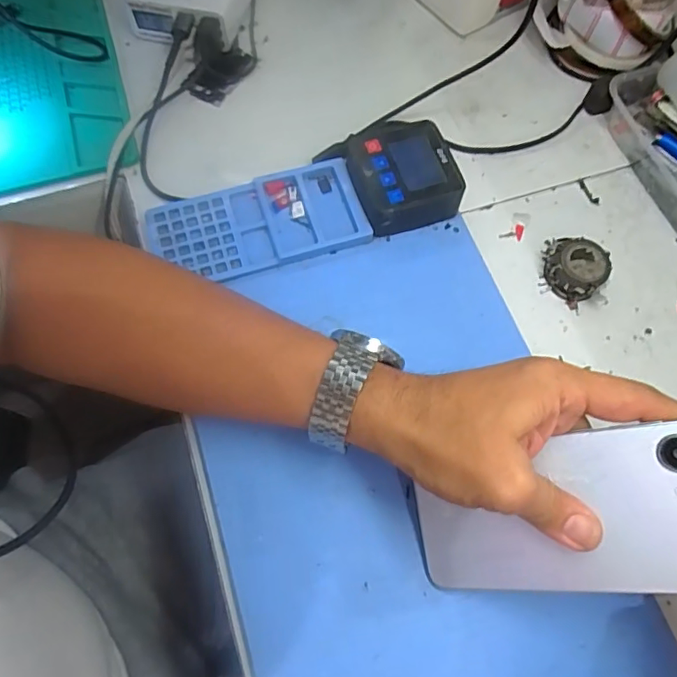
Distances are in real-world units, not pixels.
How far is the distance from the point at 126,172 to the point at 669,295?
1.376 feet

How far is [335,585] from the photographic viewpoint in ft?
0.99

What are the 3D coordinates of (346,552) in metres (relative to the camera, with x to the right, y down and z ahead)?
(0.005, 0.122, 0.310)

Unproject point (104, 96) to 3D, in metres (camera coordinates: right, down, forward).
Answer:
(-0.196, -0.202, 0.447)

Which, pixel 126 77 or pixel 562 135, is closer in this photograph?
pixel 562 135

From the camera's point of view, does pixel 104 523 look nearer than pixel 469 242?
No

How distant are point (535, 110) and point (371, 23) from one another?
165mm

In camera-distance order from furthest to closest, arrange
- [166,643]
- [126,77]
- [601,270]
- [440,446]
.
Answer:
[126,77]
[166,643]
[601,270]
[440,446]

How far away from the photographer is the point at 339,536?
0.31 metres

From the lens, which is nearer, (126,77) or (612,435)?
(612,435)

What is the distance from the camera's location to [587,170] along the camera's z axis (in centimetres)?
43.0

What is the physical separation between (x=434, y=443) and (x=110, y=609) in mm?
327

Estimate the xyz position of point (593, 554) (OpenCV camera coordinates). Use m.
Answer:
(0.124, 0.105, 0.263)

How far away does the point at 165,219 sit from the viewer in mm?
386

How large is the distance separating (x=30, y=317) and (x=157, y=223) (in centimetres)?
12.4

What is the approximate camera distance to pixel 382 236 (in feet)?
1.28

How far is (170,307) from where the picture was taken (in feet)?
0.96

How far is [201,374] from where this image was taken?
29.1 cm

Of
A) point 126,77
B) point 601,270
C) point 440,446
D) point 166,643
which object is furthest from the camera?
point 126,77

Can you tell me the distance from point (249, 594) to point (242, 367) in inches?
5.04

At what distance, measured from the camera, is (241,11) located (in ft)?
1.56

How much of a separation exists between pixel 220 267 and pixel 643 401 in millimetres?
268

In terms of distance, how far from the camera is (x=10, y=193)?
40.5cm
